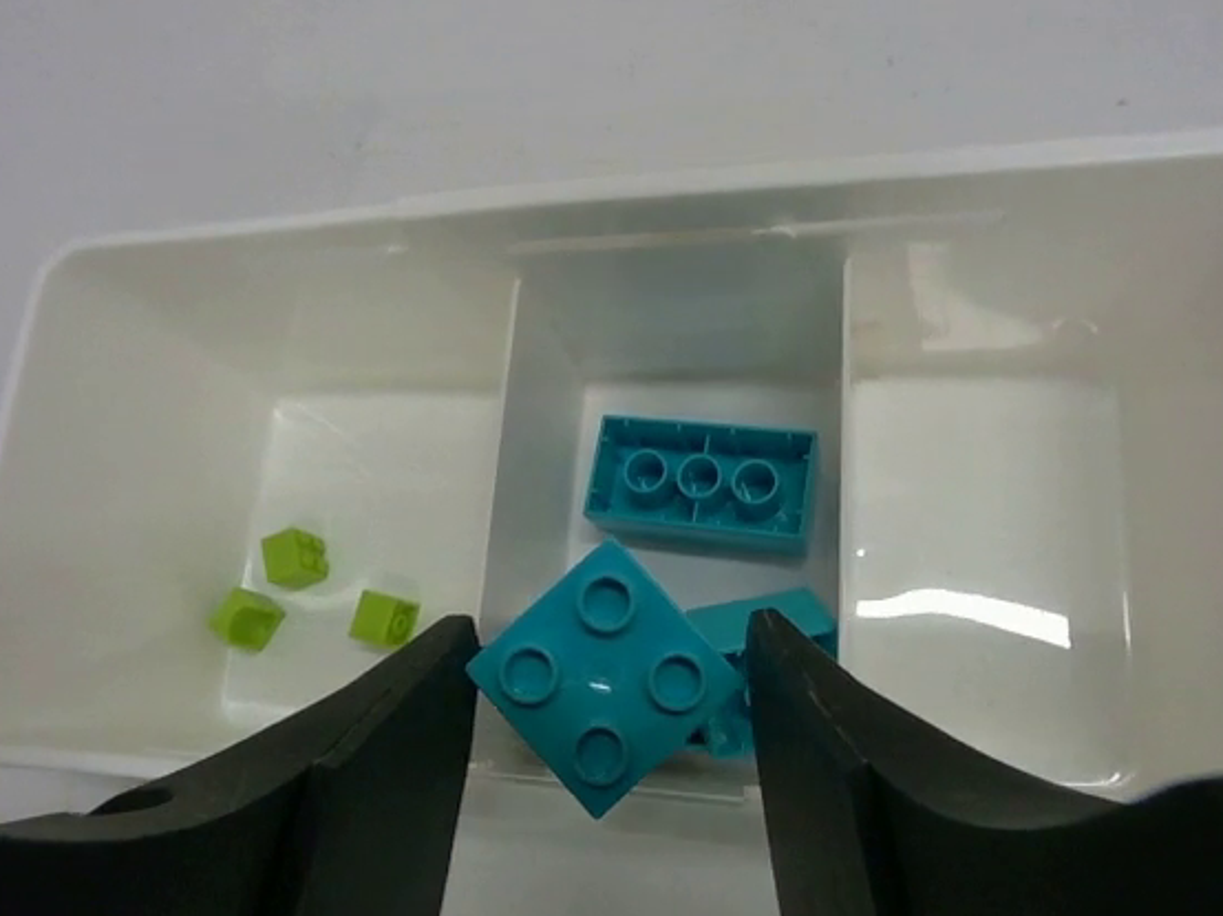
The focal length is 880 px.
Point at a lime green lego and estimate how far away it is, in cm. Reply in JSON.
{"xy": [296, 561], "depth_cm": 28.6}
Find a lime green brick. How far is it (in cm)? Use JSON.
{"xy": [385, 621], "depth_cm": 27.1}
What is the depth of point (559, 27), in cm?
34.1
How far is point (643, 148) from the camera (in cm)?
31.6
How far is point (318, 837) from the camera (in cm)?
7.9
